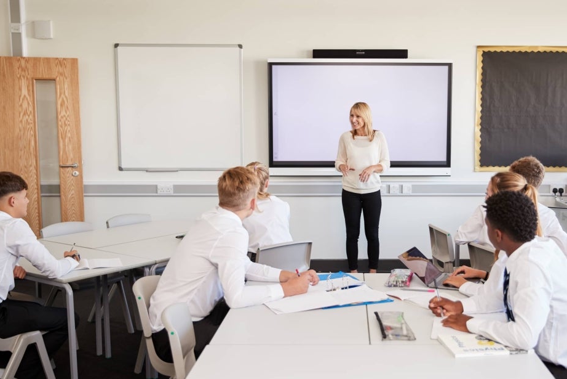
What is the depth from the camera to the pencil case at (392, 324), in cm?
181.0
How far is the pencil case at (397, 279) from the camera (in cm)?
234.0
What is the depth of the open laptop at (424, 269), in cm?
227.9
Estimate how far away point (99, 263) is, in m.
2.830
